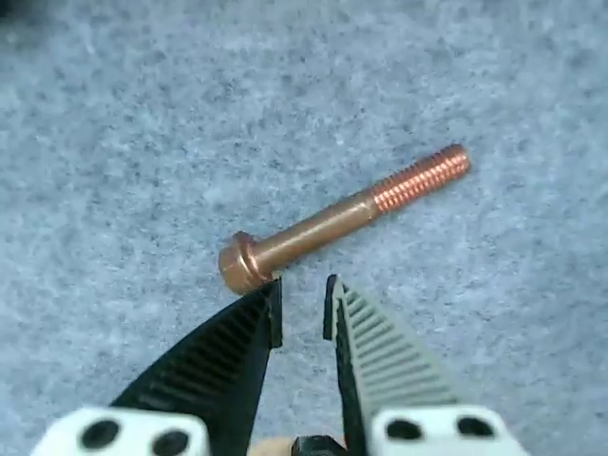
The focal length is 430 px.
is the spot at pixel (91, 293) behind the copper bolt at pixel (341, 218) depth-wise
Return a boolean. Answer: true
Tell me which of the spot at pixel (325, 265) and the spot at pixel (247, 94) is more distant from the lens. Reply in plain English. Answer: When the spot at pixel (325, 265) and the spot at pixel (247, 94) are compared by camera distance, the farther is the spot at pixel (325, 265).
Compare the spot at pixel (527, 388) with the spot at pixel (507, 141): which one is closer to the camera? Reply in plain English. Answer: In this photo, of the spot at pixel (527, 388) and the spot at pixel (507, 141), the one closer to the camera is the spot at pixel (507, 141).
